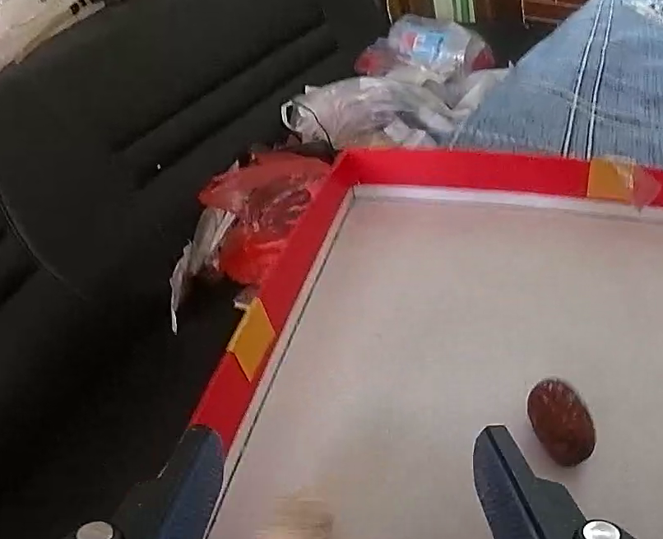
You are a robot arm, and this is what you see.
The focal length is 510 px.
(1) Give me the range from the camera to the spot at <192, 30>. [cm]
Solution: 87.0
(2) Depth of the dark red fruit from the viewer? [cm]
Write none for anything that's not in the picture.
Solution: 13.1
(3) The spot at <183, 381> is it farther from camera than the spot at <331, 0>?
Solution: no
